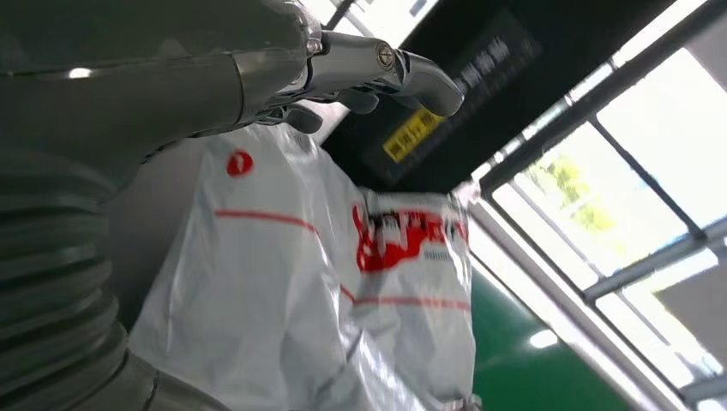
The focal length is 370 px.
1. Let me know the depth of pixel (435, 187). Report lengths in millimeters.
384
